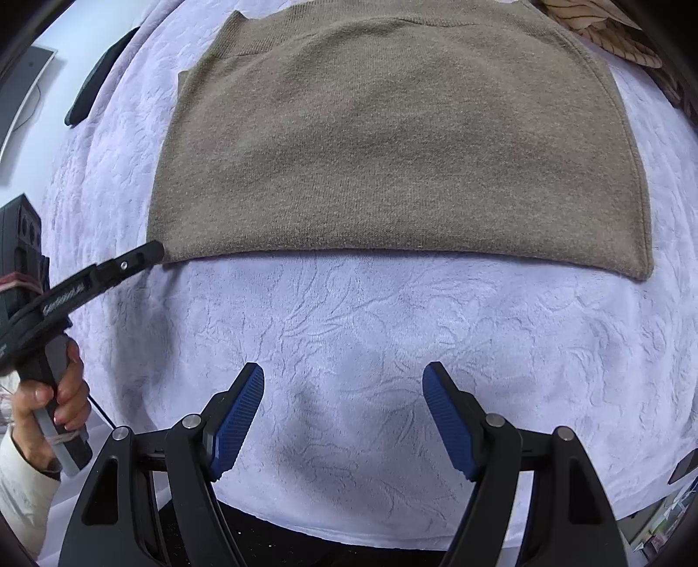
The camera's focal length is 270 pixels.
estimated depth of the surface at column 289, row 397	14.3 centimeters
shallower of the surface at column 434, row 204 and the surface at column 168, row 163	the surface at column 434, row 204
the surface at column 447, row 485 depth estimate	11.6 centimeters
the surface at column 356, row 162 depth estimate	13.3 centimeters
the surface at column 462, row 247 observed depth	12.0 centimeters
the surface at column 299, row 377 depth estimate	14.3 centimeters
